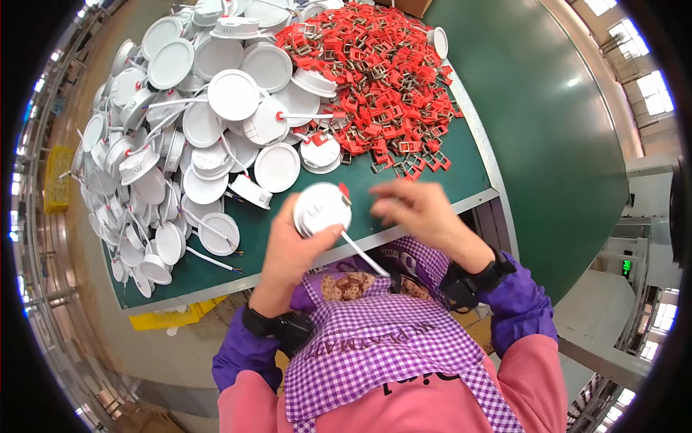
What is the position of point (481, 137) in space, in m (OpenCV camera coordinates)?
(0.255, -0.148, 0.361)

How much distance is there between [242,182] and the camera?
275 millimetres

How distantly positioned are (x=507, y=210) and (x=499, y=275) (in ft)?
0.671

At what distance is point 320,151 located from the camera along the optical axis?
1.049ft

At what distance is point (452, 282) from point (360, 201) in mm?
188

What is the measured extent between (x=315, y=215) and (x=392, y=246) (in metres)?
0.249

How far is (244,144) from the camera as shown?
0.950ft

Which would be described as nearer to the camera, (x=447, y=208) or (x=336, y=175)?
(x=447, y=208)

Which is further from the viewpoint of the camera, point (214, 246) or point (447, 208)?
point (214, 246)

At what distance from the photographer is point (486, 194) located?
35.6 cm

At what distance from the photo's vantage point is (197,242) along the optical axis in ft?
1.044

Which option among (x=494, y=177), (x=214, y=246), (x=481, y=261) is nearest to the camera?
(x=481, y=261)

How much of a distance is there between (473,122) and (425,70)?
147 mm

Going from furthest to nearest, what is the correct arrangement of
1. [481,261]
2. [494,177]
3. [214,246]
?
[494,177] → [214,246] → [481,261]

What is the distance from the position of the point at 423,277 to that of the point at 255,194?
13.80 inches

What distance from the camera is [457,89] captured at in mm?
360

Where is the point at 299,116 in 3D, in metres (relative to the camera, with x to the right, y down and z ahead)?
(-0.070, -0.131, 0.276)

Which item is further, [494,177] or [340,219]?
[494,177]

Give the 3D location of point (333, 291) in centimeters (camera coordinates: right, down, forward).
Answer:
(-3.0, 13.7, 37.0)

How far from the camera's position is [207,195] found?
0.268 m

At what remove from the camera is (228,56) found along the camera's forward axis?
8.02 inches

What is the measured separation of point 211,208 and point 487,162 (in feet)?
1.619

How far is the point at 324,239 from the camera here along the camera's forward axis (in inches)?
9.55
